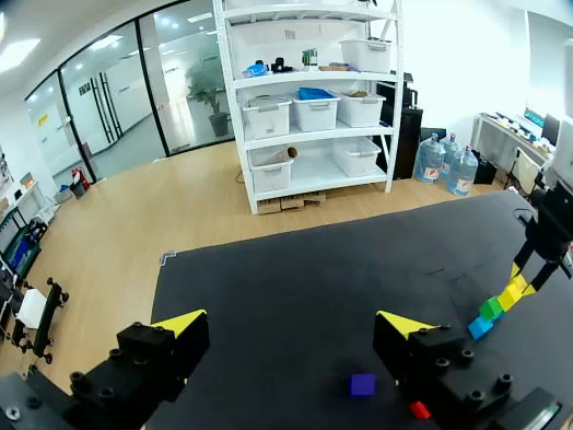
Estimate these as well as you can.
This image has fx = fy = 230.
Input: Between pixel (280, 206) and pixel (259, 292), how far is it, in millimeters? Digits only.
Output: 1357
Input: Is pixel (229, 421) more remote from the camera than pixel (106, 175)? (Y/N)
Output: N.
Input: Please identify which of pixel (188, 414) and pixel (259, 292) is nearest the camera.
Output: pixel (188, 414)
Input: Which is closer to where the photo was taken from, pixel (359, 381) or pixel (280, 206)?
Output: pixel (359, 381)
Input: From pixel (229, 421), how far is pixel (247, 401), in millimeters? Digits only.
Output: 43
